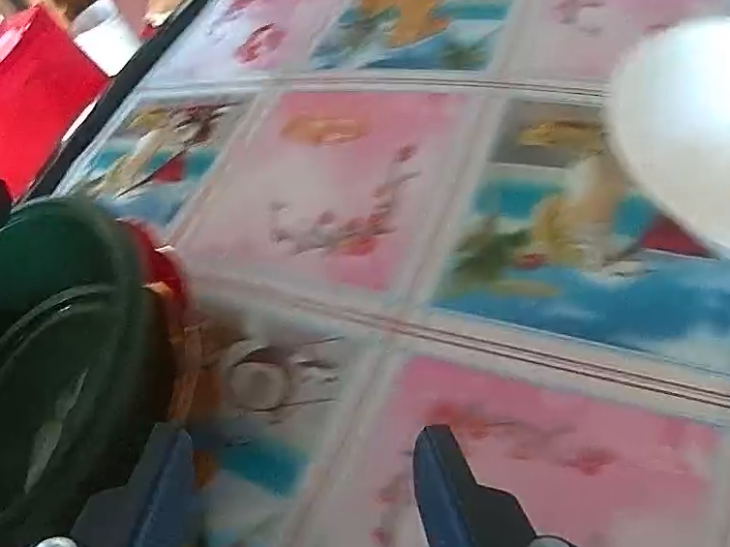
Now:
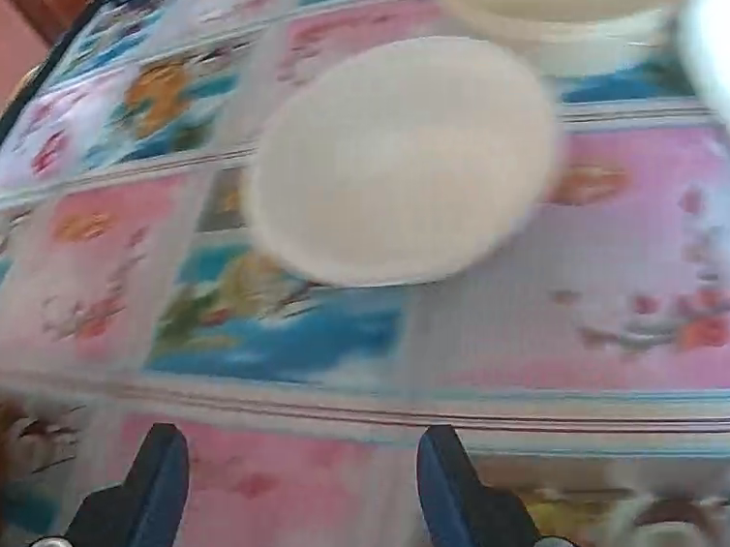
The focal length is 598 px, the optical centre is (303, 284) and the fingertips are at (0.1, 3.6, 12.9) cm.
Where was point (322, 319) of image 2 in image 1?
[657, 285]
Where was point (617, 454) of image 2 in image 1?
out of view
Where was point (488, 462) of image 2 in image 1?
out of view
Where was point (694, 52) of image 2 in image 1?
out of view
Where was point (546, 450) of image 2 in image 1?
out of view
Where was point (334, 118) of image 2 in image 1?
[711, 81]
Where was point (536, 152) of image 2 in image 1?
out of view
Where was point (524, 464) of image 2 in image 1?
out of view
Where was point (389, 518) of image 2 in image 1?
out of view
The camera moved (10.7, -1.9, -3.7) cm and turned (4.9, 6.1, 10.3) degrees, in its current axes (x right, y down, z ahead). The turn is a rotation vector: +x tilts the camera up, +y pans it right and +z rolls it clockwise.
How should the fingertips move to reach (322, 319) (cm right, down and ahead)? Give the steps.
Same point in image 1: (657, 285)
Lens distortion: too large to triangulate
Depth by eye ≈ 25.2 cm
Right of the camera = (x - centre x) · depth / focal length = (322 - 303) · 25.2 / 598 = 0.8 cm
Down from the camera = (y - centre y) · depth / focal length = (319 - 284) · 25.2 / 598 = 1.5 cm
From the fingertips = (right, down, depth) - fingertips = (0.8, 1.5, 25.2) - (0.1, 3.6, 12.9) = (0.7, -2.1, 12.3) cm
Between the fingers? no
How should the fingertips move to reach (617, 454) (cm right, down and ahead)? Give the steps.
Same point in image 1: out of view, so can't triangulate
Depth by eye ≈ 17.1 cm
Right of the camera ≈ 10.3 cm
Down from the camera ≈ 5.6 cm
From the fingertips = (right, down, depth) - fingertips = (10.3, 5.6, 17.1) - (0.1, 3.6, 12.9) = (10.2, 2.0, 4.2) cm
Between the fingers? no
